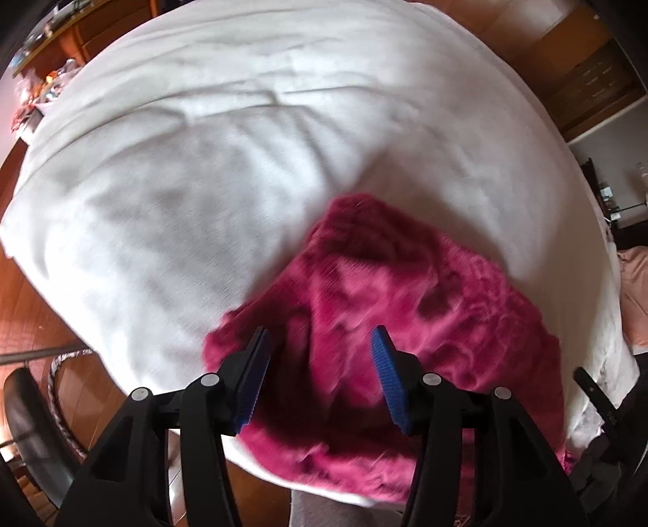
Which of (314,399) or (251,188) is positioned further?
(251,188)

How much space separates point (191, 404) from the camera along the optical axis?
0.200ft

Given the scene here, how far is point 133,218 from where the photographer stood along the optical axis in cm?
18.2

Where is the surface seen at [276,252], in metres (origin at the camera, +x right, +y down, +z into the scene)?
(-0.039, -0.013, 0.213)

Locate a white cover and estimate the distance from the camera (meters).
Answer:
(244, 162), 0.219 meters

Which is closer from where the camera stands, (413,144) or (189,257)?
(189,257)

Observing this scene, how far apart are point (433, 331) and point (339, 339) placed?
0.269 feet

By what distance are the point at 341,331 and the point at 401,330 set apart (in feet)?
0.160

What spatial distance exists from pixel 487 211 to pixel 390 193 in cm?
14.1

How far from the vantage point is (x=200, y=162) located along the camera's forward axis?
0.207 metres

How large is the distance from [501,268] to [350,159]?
8.97 inches

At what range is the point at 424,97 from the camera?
0.835 ft

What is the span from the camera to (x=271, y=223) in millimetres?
216

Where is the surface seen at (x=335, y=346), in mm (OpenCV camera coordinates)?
(9, 52, 161)

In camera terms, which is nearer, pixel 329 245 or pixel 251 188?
pixel 329 245

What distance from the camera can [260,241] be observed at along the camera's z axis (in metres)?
0.211

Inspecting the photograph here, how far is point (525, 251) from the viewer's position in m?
0.266

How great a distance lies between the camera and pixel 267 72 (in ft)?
0.747
